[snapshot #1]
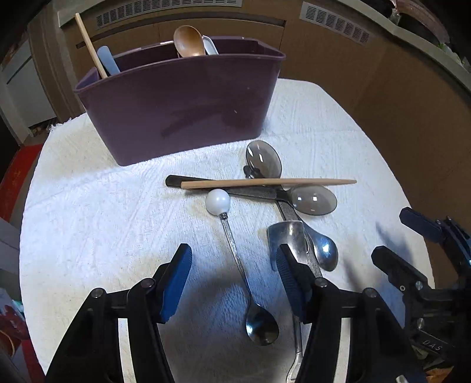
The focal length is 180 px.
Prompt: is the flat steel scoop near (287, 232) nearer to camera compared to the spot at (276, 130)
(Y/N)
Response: Y

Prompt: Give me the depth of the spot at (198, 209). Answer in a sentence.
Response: The depth is 6.4 inches.

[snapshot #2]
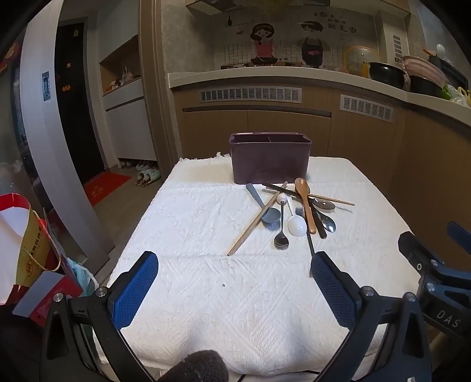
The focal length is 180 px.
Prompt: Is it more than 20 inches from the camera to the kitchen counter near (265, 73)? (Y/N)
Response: Y

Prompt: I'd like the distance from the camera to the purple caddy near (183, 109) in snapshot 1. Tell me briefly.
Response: Roughly 5.6 inches from the viewpoint.

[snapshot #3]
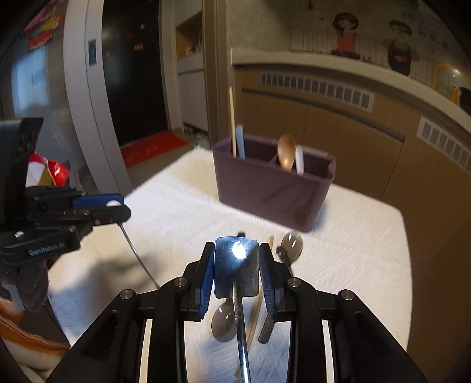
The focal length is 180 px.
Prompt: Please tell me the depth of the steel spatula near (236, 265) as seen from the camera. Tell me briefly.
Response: Roughly 4.5 inches from the viewpoint.

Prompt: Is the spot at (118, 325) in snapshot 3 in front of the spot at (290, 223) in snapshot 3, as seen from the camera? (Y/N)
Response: Y

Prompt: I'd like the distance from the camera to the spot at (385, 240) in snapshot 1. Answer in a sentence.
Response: The camera is 6.5 inches from the spot at (385, 240) in snapshot 1.

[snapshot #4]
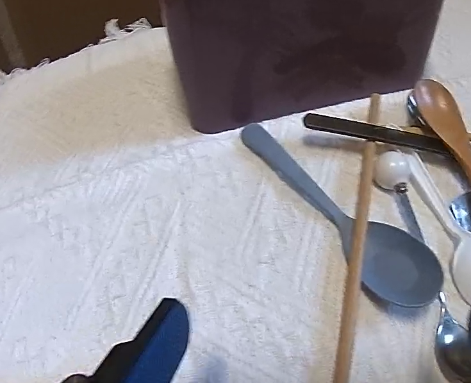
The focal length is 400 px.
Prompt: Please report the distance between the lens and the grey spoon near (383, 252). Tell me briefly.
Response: 7.3 inches or so.

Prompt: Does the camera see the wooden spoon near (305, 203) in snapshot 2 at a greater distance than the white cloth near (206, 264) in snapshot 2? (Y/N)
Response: Y

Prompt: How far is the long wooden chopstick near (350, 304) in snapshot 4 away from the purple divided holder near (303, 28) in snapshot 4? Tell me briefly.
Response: Roughly 6.1 inches in a straight line.

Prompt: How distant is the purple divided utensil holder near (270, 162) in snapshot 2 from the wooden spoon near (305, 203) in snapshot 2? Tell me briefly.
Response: Just about 4.9 inches.

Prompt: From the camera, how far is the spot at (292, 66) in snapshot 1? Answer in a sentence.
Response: I'd say 20.6 inches.

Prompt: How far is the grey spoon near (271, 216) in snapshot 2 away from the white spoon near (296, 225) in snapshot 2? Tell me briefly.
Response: Somewhere around 1.9 inches.

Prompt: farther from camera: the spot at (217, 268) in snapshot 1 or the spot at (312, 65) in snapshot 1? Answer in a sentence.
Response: The spot at (312, 65) in snapshot 1 is deeper.

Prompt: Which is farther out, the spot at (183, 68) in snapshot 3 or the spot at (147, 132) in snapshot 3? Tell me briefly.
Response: The spot at (147, 132) in snapshot 3, I'd say.

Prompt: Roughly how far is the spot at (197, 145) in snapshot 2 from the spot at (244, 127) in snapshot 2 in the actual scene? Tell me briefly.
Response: Estimated: 14.8 inches.

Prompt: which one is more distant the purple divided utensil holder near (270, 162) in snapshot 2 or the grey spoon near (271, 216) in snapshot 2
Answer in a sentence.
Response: The purple divided utensil holder is deeper.

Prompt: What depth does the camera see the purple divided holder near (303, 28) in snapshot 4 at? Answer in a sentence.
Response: It's about 8.5 inches away.

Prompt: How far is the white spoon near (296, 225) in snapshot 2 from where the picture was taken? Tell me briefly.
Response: Maybe 12.1 inches.

